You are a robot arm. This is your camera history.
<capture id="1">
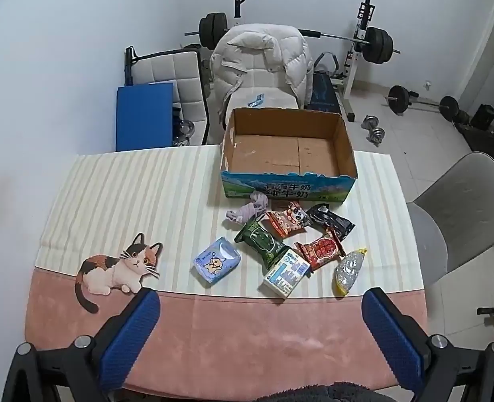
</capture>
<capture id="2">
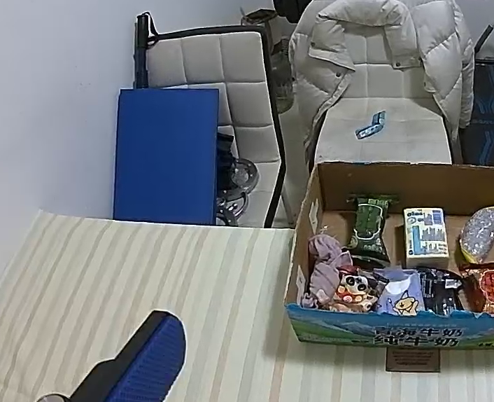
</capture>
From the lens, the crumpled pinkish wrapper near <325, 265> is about 578 mm away.
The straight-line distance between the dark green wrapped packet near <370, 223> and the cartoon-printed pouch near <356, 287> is 108 mm.
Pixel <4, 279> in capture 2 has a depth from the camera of 774 mm.
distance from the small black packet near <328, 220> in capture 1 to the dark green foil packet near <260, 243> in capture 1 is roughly 179 mm
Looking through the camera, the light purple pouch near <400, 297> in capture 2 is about 540 mm away.
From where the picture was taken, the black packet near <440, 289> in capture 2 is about 532 mm away.
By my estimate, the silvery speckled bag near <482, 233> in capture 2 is 558 mm from the camera.
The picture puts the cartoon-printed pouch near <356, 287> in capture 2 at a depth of 546 mm.
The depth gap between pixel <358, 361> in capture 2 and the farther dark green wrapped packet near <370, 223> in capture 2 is 79 mm.
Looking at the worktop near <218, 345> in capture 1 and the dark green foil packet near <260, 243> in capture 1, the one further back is the dark green foil packet.
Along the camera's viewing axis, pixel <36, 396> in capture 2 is 587 mm out.
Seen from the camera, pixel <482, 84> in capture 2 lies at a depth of 1638 mm.
